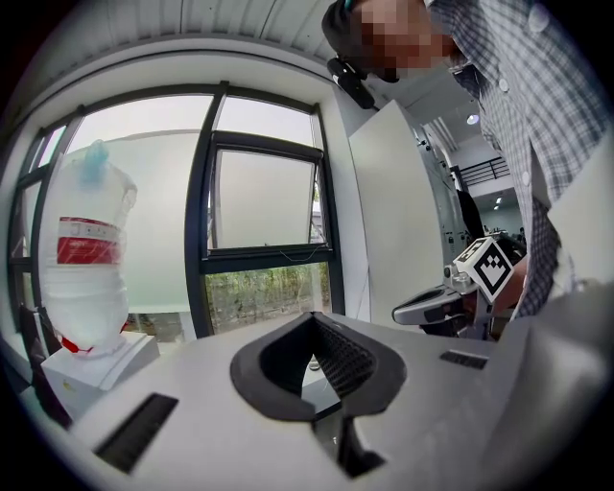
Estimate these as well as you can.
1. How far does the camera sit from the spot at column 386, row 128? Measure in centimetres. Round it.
Around 60 cm.
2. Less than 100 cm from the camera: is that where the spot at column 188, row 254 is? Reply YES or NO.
YES
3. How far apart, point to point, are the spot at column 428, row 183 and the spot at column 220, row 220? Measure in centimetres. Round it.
Roughly 118 cm.
